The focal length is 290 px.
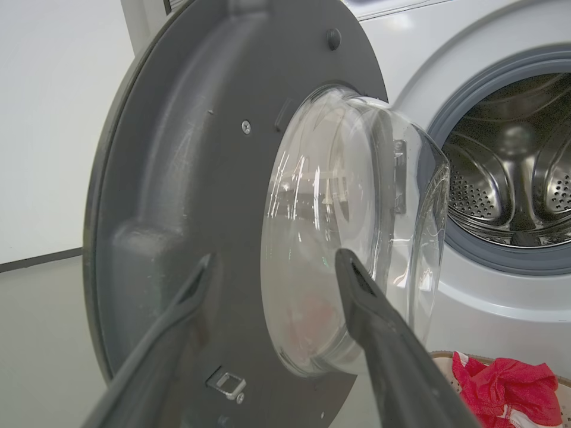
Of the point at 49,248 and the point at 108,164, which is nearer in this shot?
the point at 108,164

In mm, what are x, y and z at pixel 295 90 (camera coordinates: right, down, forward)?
(7, -84, 195)

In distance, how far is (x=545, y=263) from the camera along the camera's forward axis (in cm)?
42.2

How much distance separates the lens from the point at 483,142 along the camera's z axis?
657 millimetres

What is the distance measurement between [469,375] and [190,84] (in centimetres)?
55.6

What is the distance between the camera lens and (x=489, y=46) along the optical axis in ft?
1.164

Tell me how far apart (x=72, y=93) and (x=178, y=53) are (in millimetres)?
1359

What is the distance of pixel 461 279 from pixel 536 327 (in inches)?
4.97

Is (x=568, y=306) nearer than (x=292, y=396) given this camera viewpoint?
No

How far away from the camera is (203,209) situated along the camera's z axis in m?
0.142

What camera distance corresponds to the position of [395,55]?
400 millimetres

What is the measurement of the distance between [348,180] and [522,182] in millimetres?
672

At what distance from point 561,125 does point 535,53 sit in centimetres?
34.2

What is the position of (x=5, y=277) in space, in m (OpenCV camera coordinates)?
(-1.195, 0.272, 1.199)

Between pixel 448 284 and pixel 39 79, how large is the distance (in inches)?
60.39

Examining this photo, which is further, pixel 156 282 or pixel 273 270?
pixel 273 270

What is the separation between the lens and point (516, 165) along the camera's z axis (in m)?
0.640

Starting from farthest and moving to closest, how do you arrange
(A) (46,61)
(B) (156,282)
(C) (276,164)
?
1. (A) (46,61)
2. (C) (276,164)
3. (B) (156,282)

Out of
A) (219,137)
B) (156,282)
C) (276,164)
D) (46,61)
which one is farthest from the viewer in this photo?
(46,61)

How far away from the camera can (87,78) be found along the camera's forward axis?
1.151 metres

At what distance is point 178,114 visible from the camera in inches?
5.44

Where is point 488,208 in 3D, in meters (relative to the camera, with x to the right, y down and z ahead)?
(0.506, -0.013, 0.705)

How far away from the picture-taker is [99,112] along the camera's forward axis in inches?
46.90
